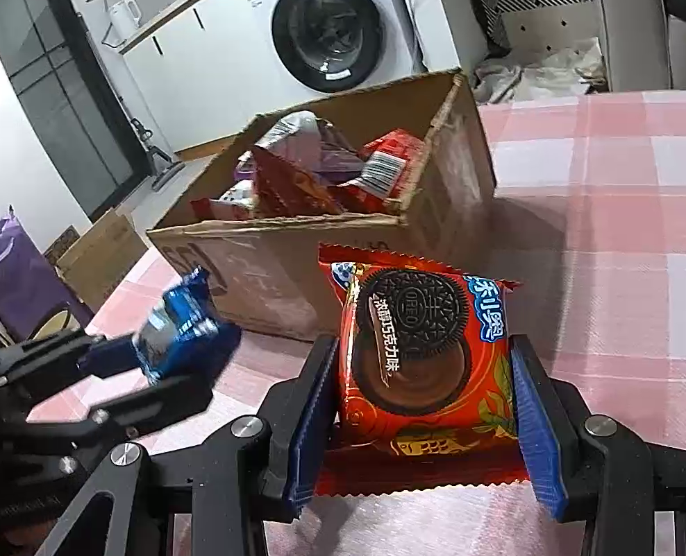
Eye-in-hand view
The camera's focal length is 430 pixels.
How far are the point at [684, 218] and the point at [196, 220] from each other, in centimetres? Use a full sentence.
In the real scene, the point at [684, 218] and the point at [196, 220] are separated by 35.9 cm, point to point.

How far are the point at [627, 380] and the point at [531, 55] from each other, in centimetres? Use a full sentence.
In the real scene, the point at [627, 380] and the point at [531, 55] are separated by 208.8 cm, point to point.

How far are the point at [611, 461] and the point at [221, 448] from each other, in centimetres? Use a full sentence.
In the real scene, the point at [611, 461] and the point at [221, 448] are separated by 7.3 cm, point to point.

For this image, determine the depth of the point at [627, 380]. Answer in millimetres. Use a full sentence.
The camera sees the point at [627, 380] at a depth of 174 mm.

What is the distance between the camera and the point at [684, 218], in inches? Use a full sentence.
The point at [684, 218] has a depth from the camera of 8.6 in.

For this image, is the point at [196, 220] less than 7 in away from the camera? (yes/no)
No

